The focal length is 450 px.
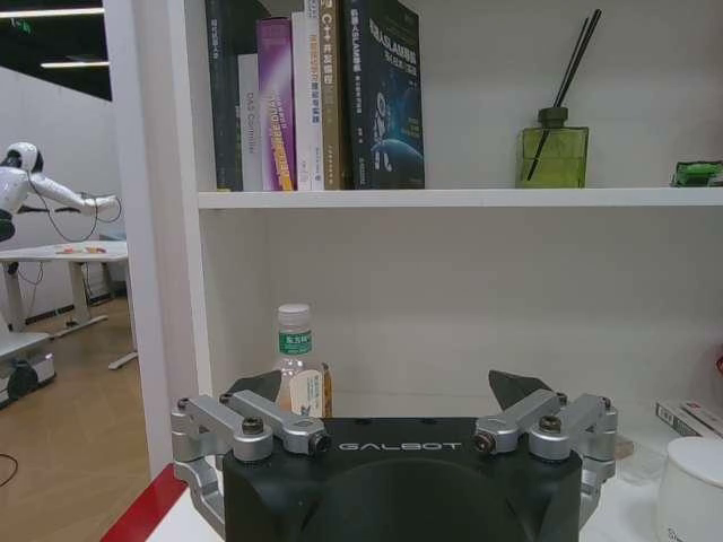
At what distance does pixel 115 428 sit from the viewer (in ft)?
7.110

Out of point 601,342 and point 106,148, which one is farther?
point 106,148

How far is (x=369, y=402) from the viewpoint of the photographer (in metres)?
0.744

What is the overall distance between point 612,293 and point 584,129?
0.261 m

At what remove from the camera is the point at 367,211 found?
24.06 inches

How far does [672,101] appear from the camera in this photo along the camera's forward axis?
2.114 feet

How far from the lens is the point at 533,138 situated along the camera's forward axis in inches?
25.09

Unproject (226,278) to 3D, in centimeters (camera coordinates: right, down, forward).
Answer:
(-18.2, 0.2, 58.5)

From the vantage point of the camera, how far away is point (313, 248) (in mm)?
747

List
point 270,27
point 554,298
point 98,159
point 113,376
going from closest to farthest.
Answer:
1. point 270,27
2. point 554,298
3. point 113,376
4. point 98,159

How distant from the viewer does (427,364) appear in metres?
0.758

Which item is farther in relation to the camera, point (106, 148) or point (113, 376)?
point (106, 148)

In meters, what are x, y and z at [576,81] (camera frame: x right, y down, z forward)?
(0.315, -0.290, 0.655)

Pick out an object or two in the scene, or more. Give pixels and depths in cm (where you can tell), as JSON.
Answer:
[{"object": "white cup", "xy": [694, 489], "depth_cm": 39.5}, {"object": "small bottle", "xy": [295, 359]}]

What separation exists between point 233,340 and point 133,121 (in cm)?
43.0

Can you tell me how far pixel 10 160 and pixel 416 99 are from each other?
9.496ft

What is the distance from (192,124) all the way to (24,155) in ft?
9.745

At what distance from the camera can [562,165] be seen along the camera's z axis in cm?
64.3
